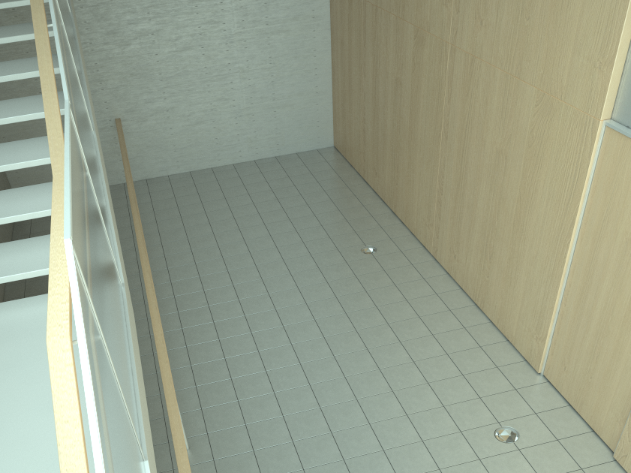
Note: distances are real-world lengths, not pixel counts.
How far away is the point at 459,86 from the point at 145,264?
3.19m

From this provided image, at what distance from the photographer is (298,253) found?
7640 millimetres

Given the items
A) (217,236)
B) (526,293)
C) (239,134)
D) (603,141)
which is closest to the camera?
(603,141)

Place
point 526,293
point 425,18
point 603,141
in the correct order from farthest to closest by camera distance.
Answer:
point 425,18 > point 526,293 > point 603,141

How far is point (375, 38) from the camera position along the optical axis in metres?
8.28

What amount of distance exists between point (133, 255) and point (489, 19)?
4.44 m

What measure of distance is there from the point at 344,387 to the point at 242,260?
2595mm

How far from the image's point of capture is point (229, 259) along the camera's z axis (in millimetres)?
7611

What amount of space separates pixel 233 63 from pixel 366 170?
2.31 m

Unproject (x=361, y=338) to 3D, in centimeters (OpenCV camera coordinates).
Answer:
(44, 93, 607)

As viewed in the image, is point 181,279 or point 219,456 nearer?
point 219,456

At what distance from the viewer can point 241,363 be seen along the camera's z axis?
5.82 metres

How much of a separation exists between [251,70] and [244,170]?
1258mm

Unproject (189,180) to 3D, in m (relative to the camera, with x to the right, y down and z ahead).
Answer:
(-1.81, -0.76, 9.76)

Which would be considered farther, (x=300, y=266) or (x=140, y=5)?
(x=140, y=5)

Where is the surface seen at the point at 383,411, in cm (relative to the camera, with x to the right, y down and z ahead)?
(57, 139, 512)

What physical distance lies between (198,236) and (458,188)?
325 centimetres

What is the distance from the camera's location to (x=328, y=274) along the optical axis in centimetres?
718

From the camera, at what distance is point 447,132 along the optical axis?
22.0 feet

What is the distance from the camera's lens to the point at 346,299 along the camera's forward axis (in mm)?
6706

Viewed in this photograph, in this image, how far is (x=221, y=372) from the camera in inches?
225

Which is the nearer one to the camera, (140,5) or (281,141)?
(140,5)

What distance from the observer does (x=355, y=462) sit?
4615mm
